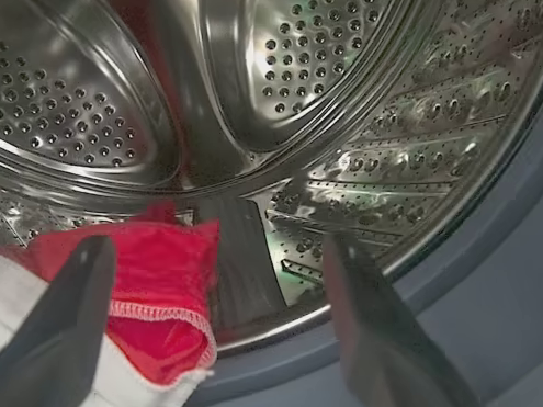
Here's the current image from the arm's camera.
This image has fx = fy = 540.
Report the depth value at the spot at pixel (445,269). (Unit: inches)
8.1 in or so.

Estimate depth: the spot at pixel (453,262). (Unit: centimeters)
20.4 cm or so.

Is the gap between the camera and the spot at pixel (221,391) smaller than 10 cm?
No

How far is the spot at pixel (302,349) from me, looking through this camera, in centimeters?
The spot at pixel (302,349) sits about 23.2 cm away.

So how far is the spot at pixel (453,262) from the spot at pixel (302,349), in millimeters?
Around 73 mm.

